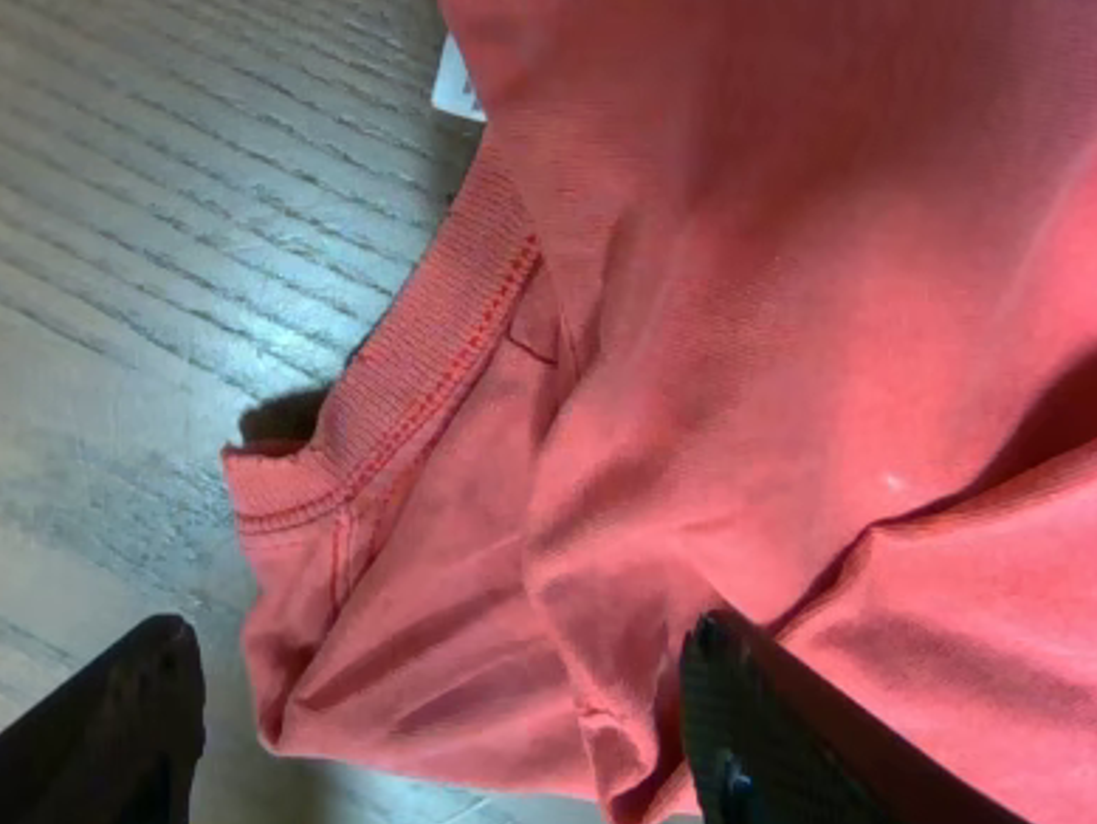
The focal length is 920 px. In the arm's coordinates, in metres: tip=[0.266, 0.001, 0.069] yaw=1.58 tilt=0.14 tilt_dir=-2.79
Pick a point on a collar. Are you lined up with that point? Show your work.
Collar: at (410, 393)
Going straight down, the gripper lands at: (458, 385)
Offset right in the image ≈ -0.009 m
Offset up in the image ≈ -0.003 m
Image right, in the arm's axes = (cos(yaw), sin(yaw)) = (cos(1.58), sin(1.58)) = (-0.009, 1.000)
Image up, in the arm's axes = (-sin(yaw), cos(yaw)) = (-1.000, -0.009)
Move = offset right × image right + offset up × image up = -0.009 × (-0.009, 1.000) + (-0.003) × (-1.000, -0.009) = (0.003, -0.009) m
New position = tip + move = (0.266, 0.001) + (0.003, -0.009) = (0.269, -0.008) m
Length of the move = √(0.003² + (-0.009)²) = 0.009 m
Lined up (within 0.02 m)? 0.009 < 0.02, so yes
